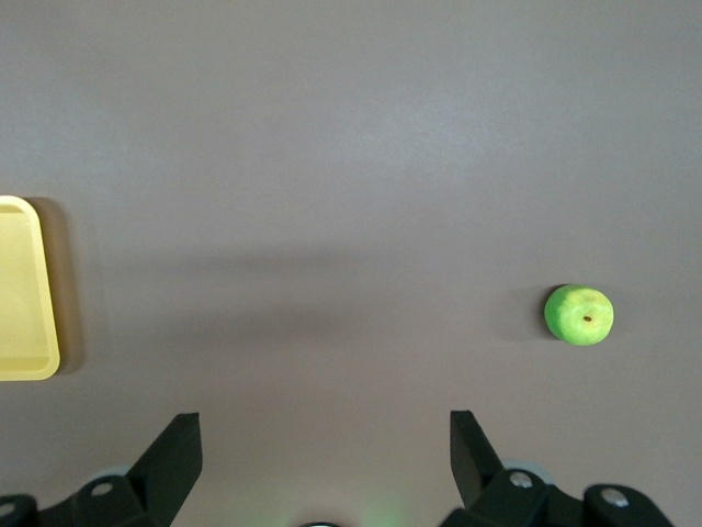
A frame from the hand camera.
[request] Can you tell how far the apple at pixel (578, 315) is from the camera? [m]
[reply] 0.543
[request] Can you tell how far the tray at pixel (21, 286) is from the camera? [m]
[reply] 0.609
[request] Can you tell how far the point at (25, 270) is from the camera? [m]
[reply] 0.605
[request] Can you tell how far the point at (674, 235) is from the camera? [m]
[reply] 0.587
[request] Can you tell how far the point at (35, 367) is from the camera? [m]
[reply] 0.612
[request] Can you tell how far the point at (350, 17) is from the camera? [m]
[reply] 0.543
